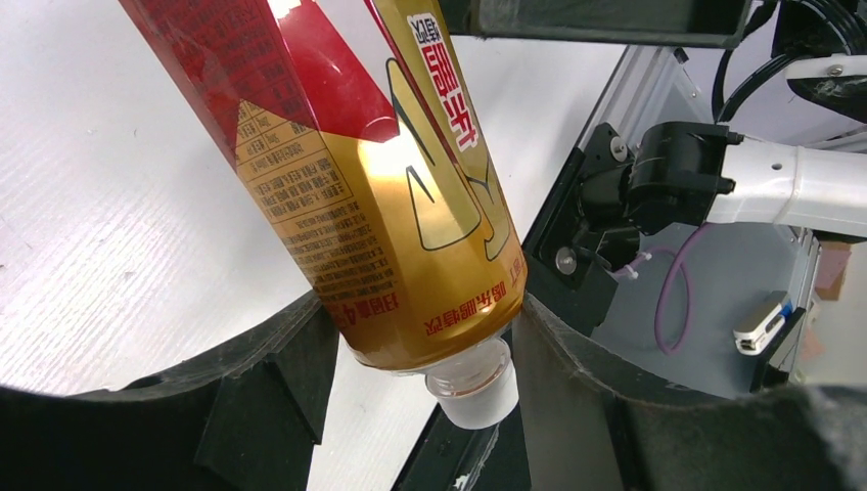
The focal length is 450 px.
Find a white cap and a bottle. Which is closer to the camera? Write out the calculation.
White cap: at (480, 406), depth ≈ 13.8 cm
Bottle: at (320, 82), depth ≈ 9.2 cm
Compare the depths: 9.2 < 13.8
Answer: bottle
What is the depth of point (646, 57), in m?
0.580
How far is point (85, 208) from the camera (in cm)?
27.1
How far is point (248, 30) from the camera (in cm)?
8.9
